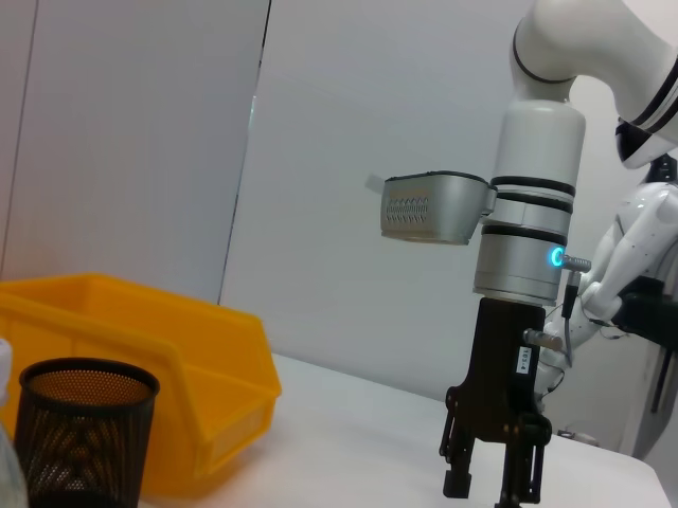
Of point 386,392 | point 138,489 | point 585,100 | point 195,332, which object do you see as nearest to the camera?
point 138,489

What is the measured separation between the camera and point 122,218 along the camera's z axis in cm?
69.0

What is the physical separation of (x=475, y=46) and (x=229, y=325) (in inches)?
19.42

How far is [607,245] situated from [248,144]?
156.5 cm

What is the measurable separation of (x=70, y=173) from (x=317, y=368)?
16.58 inches

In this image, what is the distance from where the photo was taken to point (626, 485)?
685 millimetres

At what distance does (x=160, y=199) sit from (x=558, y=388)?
6.599 ft

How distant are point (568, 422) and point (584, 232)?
2.480 ft

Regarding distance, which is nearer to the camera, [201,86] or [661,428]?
[201,86]

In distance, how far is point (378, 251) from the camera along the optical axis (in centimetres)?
87.5

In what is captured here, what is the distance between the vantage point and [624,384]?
7.456 feet

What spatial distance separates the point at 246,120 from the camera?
908 millimetres

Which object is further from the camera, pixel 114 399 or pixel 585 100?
pixel 585 100

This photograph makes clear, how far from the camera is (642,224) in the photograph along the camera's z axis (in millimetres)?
1816

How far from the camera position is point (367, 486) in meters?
0.562

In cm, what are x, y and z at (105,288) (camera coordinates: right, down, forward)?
(-21.5, 3.0, 61.6)

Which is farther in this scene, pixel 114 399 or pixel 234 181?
pixel 234 181

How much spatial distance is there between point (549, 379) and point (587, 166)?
1.008 metres

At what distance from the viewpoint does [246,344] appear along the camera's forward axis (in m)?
0.577

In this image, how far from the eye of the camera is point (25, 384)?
377 millimetres

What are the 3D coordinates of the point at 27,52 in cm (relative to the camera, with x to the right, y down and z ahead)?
(-24.5, -16.4, 52.3)

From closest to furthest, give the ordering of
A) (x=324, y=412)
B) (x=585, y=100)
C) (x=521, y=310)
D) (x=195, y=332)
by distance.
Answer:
(x=521, y=310), (x=195, y=332), (x=324, y=412), (x=585, y=100)

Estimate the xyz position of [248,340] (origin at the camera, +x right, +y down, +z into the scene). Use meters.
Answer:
(-0.075, 0.075, 0.576)
